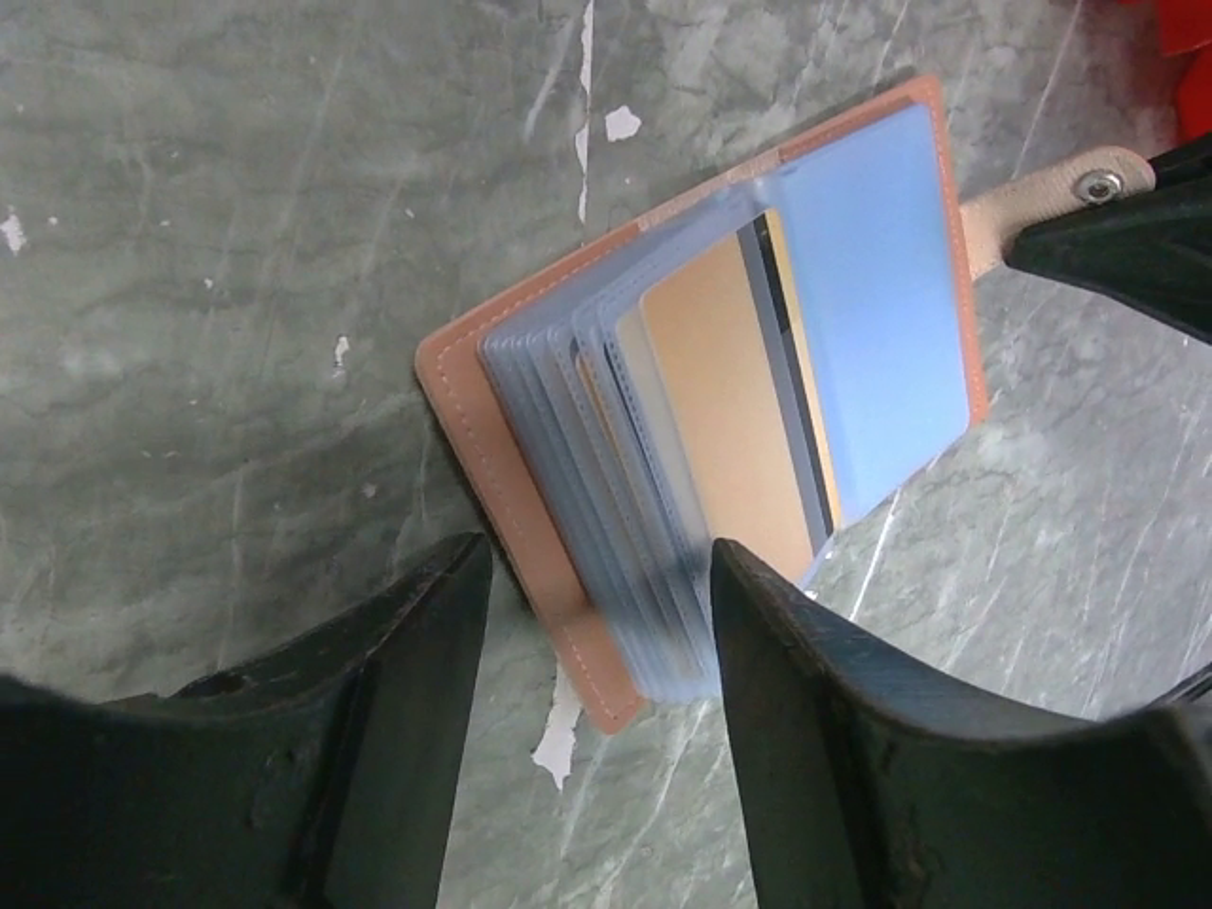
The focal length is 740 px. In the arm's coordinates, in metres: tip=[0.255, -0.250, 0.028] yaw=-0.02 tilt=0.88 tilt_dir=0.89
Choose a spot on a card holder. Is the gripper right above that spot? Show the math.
Card holder: at (750, 360)
Spot straight below the gripper: (609, 552)
Offset right in the picture: about 0.035 m
Offset up in the picture: about 0.037 m
Picture right, in the arm's axes = (cos(yaw), sin(yaw)) = (cos(-0.02), sin(-0.02)) = (1.000, -0.020)
Picture up, in the arm's axes = (-sin(yaw), cos(yaw)) = (0.020, 1.000)
Move = offset right * picture right + offset up * picture up = 0.035 * (1.000, -0.020) + 0.037 * (0.020, 1.000) = (0.036, 0.036) m
Goal = tip + move = (0.255, -0.250) + (0.036, 0.036) = (0.291, -0.214) m
Length of the move = sqrt(0.036^2 + 0.036^2) = 0.051 m
Lined up (within 0.02 m)? 0.051 >= 0.02, so no
